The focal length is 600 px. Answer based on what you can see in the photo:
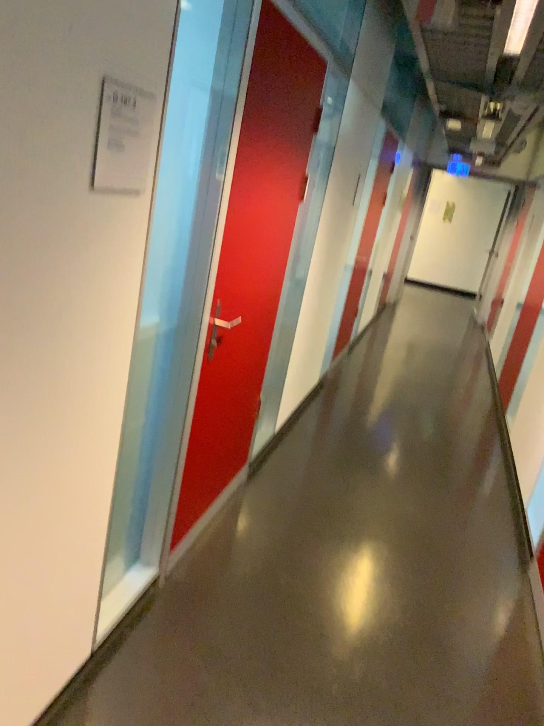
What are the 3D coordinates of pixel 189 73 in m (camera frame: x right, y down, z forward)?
(-0.24, -0.83, 1.79)

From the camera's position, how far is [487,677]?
224 centimetres

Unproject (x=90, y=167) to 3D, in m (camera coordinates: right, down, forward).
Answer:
(-0.36, -0.38, 1.21)

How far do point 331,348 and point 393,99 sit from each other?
6.31 feet

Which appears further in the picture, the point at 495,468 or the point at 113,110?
the point at 495,468

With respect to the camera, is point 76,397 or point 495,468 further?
point 495,468

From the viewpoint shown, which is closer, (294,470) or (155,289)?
(155,289)

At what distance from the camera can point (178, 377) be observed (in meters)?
2.11

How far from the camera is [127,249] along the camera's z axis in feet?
4.78

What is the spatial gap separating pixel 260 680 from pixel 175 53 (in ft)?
6.50

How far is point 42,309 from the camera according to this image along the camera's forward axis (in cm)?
119

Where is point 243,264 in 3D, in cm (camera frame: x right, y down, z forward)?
(-11, -35, 234)

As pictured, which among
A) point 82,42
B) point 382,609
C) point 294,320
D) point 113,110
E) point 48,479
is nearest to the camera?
point 82,42

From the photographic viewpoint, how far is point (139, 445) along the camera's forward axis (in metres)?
2.08

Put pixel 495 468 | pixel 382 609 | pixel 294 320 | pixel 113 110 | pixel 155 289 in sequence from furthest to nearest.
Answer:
pixel 495 468 > pixel 294 320 > pixel 382 609 > pixel 155 289 > pixel 113 110

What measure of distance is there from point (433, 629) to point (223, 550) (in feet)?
3.04

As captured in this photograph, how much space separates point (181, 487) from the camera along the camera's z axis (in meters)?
2.40

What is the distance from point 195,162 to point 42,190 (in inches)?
33.1

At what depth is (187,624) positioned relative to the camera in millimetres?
2195

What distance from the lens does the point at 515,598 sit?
9.03ft

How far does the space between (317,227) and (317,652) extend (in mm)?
2177

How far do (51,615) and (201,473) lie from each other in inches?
40.4

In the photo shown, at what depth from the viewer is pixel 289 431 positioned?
4.07 m
